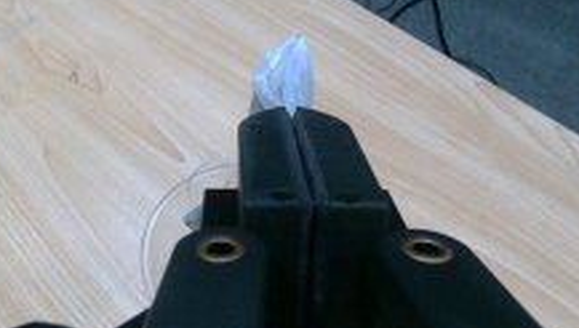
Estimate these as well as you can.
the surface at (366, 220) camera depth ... 0.081 m
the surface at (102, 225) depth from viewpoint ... 0.282 m
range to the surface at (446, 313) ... 0.063 m
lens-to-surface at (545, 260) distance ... 0.316 m
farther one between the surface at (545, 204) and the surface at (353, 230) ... the surface at (545, 204)
